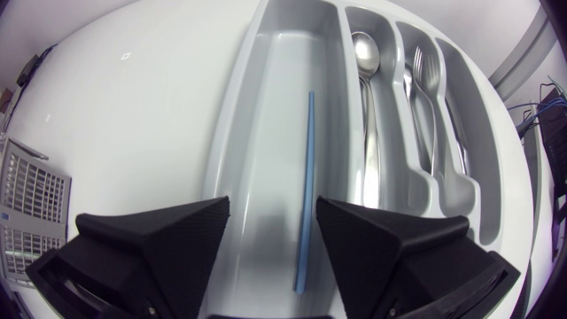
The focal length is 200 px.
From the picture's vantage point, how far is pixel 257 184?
157mm

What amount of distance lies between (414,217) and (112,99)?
1.036ft

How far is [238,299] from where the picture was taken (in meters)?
0.12

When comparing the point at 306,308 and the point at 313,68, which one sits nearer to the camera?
the point at 306,308

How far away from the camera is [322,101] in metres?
0.19

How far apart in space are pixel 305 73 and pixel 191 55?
0.14 metres

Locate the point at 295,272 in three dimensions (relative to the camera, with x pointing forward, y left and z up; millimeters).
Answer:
(130, -15, -92)

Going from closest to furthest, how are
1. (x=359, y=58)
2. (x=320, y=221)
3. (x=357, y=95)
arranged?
(x=320, y=221)
(x=357, y=95)
(x=359, y=58)

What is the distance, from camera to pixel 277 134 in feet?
0.57

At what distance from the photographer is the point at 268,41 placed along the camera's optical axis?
0.20m

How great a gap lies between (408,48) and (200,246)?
29.4 cm

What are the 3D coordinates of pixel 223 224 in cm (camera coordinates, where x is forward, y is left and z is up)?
(10.4, 2.9, -4.2)

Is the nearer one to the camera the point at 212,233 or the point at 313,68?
the point at 212,233

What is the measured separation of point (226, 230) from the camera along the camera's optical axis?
127 mm

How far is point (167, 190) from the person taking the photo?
0.15 metres

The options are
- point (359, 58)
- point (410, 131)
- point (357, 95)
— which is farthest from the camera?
point (359, 58)

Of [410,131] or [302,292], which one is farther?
[410,131]

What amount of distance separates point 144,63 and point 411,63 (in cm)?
35.5

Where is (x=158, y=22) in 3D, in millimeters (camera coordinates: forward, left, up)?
(266, 213, 230)

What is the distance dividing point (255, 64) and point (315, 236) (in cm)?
14.8

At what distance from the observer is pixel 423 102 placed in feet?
0.61

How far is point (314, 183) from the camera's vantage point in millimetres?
156

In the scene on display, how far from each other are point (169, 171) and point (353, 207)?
0.15 m
